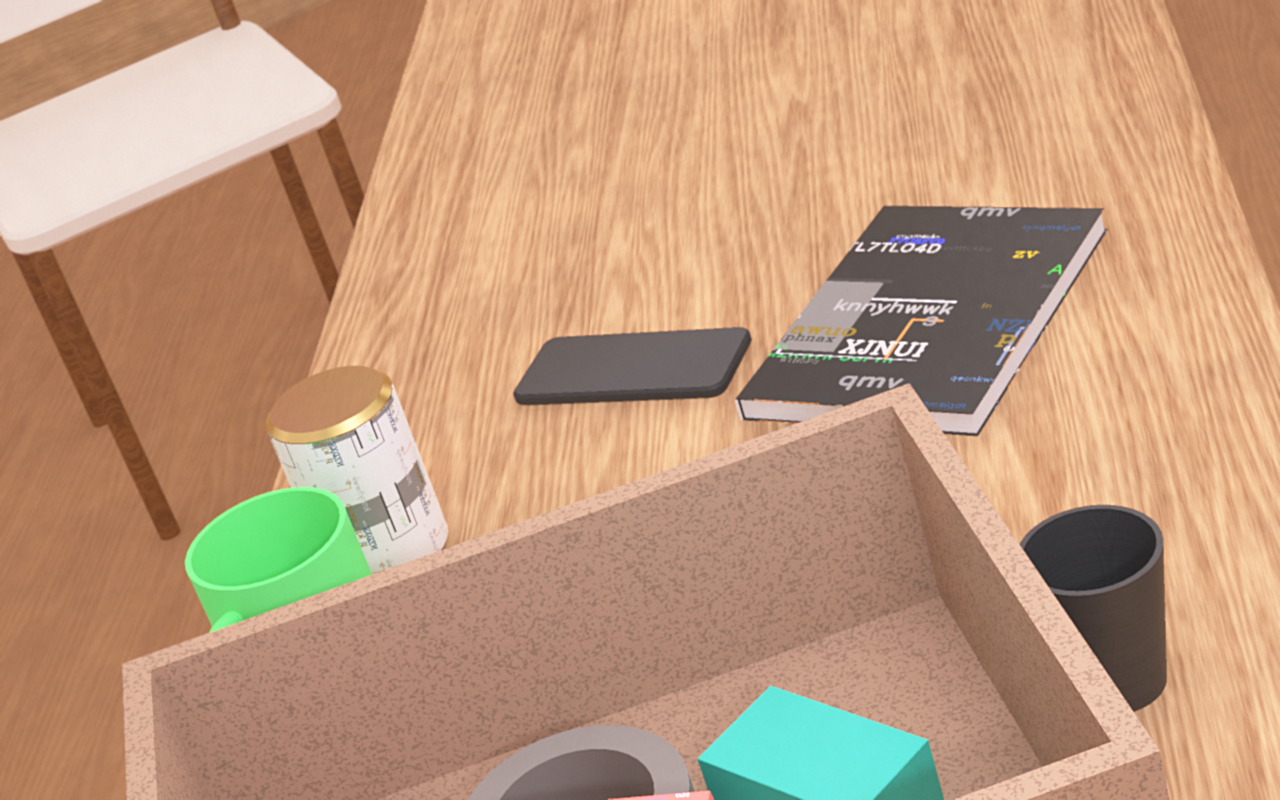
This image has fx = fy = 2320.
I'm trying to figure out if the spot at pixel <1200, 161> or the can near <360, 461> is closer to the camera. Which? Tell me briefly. The closer one is the can near <360, 461>.
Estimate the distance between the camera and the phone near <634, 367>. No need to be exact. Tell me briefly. Roughly 1.4 m.
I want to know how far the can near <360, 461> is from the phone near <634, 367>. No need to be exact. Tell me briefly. Close to 0.2 m.
